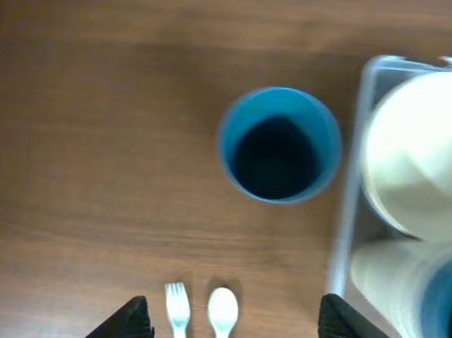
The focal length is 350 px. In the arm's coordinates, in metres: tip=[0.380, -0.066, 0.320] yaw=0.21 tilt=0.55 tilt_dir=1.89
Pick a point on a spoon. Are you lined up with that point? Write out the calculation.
Spoon: at (222, 306)
Spot straight below the gripper: (256, 242)
Gap right in the image: about -0.040 m
Gap up in the image: about -0.077 m
Image right, in the arm's axes = (cos(yaw), sin(yaw)) = (cos(0.21), sin(0.21)) = (0.978, 0.208)
Image up, in the arm's axes = (-sin(yaw), cos(yaw)) = (-0.208, 0.978)
Move = gap right * image right + gap up * image up = -0.040 * (0.978, 0.208) + (-0.077) * (-0.208, 0.978) = (-0.023, -0.084) m
Target = tip + move = (0.380, -0.066) + (-0.023, -0.084) = (0.357, -0.150) m
Length of the move = sqrt((-0.023)^2 + (-0.084)^2) = 0.087 m
Lined up (within 0.02 m)? 0.087 >= 0.02, so no
